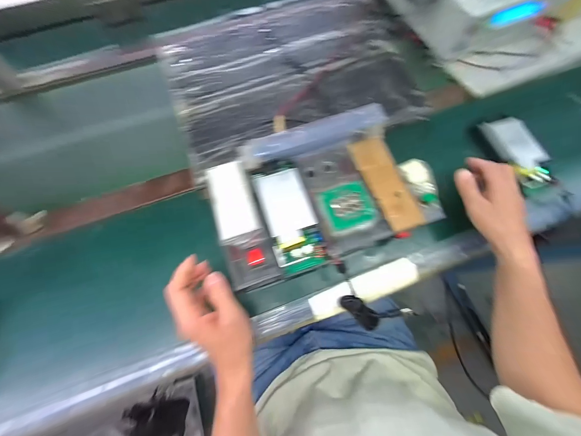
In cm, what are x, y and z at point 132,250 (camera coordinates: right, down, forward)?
(-37.3, 7.8, 58.1)

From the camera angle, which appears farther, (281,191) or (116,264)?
(116,264)

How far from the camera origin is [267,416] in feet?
1.504

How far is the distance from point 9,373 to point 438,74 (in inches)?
38.50

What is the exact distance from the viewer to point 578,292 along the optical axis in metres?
0.512

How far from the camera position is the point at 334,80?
0.515 meters

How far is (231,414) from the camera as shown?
310mm

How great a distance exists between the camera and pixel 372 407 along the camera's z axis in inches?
14.41

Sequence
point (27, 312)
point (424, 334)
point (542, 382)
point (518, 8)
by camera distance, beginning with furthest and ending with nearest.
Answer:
point (424, 334) → point (518, 8) → point (27, 312) → point (542, 382)

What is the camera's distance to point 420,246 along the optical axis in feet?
1.452

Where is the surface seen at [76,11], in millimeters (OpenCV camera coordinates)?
(-466, -450, 537)

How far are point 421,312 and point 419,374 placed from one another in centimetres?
87.8

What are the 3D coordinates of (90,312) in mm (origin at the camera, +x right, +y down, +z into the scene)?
(-415, 197, 512)

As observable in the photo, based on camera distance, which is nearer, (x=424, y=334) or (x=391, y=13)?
(x=391, y=13)

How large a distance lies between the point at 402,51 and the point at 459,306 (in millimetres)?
1047

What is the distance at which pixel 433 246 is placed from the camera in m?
0.436

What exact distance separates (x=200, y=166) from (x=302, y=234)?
24.6 centimetres

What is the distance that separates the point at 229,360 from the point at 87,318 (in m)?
0.398

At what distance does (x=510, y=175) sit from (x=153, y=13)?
0.851 m

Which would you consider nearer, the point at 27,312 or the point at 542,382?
the point at 542,382

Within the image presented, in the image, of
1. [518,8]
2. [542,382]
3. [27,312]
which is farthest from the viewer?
[518,8]

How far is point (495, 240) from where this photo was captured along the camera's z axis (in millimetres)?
366

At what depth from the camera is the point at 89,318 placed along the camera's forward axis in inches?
20.01
